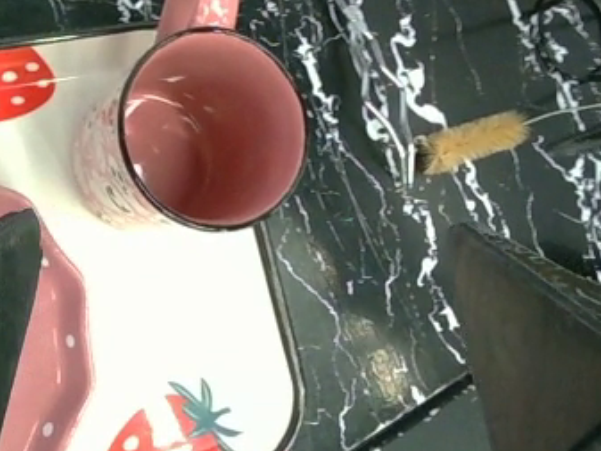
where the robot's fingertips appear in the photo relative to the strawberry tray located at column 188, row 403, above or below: above
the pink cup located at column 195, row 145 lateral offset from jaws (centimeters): 3.4 left
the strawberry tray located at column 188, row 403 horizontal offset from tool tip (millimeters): 36 left
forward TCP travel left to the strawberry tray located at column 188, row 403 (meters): 0.058
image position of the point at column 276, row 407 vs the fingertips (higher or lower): lower
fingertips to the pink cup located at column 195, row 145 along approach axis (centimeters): 17.6
